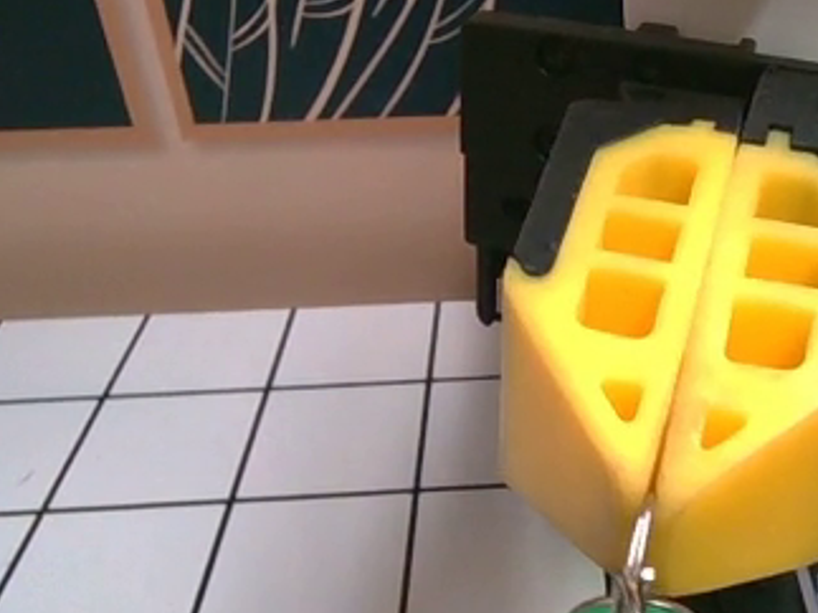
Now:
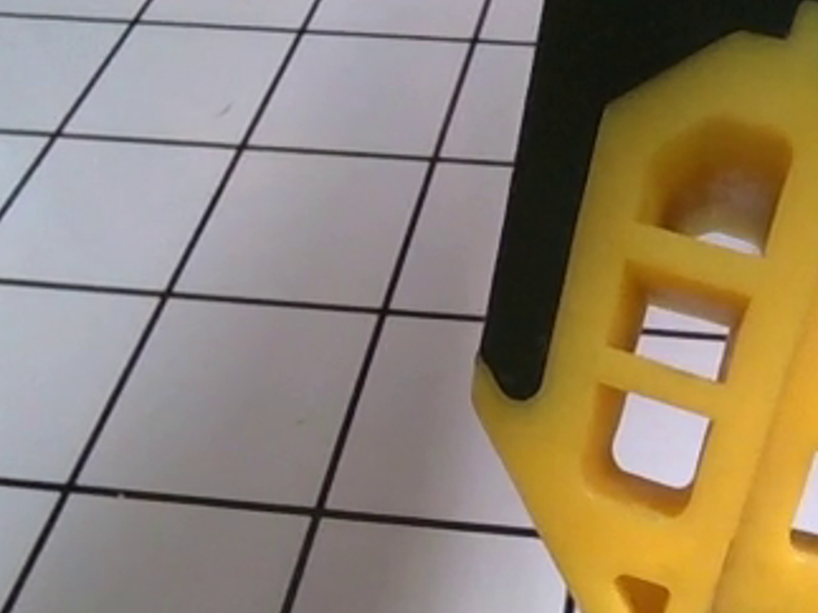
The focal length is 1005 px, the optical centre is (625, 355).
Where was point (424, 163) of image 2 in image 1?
[220, 506]
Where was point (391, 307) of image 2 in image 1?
out of view
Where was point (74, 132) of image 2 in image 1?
out of view
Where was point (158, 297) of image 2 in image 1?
out of view
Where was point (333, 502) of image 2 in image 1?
out of view
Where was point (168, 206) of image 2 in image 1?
out of view
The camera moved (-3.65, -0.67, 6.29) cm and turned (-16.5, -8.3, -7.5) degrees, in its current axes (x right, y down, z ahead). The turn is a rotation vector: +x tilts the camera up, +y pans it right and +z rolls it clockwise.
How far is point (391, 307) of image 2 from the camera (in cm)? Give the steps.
Match in image 1: out of view, so can't triangulate
Depth ≈ 44.0 cm
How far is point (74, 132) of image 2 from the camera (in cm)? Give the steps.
Match in image 1: out of view, so can't triangulate
Depth ≈ 51.3 cm
